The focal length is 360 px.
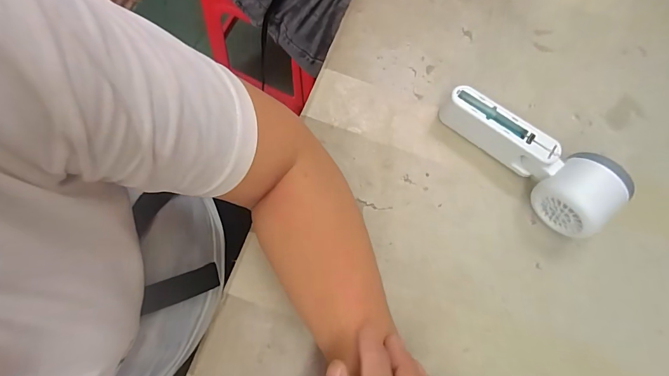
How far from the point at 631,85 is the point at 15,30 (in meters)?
0.482

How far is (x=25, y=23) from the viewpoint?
0.128 meters

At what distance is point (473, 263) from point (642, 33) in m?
0.312

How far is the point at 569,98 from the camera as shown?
0.363 meters

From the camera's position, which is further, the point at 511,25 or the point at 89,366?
the point at 511,25

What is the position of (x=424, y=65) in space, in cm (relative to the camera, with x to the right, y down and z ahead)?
(9.1, -12.4, 36.4)

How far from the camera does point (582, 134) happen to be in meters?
0.360

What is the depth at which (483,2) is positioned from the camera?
1.258ft

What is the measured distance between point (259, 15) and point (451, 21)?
376 mm

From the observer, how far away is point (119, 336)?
0.223m

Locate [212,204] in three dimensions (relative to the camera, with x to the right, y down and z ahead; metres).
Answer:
(-0.149, 0.020, 0.440)

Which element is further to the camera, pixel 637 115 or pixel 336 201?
pixel 637 115

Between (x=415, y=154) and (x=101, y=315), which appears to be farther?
(x=415, y=154)

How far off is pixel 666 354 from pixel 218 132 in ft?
1.309

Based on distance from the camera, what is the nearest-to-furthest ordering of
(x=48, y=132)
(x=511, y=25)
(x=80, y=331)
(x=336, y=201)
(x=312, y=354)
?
(x=48, y=132) < (x=80, y=331) < (x=336, y=201) < (x=312, y=354) < (x=511, y=25)

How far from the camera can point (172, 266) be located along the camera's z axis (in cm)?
35.0

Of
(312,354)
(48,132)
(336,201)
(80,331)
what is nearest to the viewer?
(48,132)

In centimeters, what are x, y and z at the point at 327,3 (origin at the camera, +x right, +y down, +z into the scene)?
(-1.1, -28.8, 56.3)

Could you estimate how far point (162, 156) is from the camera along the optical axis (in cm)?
19.1

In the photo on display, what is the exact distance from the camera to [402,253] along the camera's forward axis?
1.046 ft

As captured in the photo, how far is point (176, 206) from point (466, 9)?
36.8 cm

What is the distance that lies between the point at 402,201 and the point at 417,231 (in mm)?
30

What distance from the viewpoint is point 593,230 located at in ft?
0.950
